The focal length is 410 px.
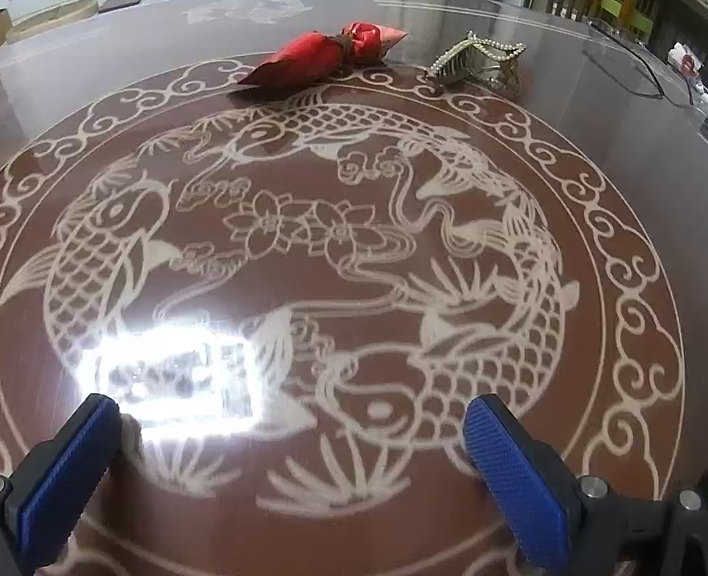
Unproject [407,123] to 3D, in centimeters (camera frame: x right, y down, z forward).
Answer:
(3.2, -9.0, 21.3)

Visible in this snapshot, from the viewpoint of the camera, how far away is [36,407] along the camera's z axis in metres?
0.105

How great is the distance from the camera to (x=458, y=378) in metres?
0.134

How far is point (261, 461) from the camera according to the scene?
11.1cm

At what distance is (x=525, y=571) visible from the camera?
3.88 inches

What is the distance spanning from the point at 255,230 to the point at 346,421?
83mm

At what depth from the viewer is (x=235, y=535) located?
0.320ft

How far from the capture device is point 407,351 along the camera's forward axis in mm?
137

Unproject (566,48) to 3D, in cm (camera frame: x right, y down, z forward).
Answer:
(24.8, -25.8, 35.4)

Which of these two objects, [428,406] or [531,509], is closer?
[531,509]

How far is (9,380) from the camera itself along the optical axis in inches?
4.25

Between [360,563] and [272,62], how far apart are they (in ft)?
0.761

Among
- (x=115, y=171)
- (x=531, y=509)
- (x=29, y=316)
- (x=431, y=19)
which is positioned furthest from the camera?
(x=431, y=19)

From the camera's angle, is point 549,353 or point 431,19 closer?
point 549,353

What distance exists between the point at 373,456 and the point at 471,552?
4.5 cm

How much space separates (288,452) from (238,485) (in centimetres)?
1.8

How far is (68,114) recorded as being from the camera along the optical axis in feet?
0.655

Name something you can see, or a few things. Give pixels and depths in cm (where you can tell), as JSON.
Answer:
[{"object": "glass-topped table", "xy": [632, 167]}, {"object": "round brown-and-cream fish medallion", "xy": [294, 247], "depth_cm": 15.6}, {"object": "red wrapped pouch", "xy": [324, 56], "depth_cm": 21.8}]
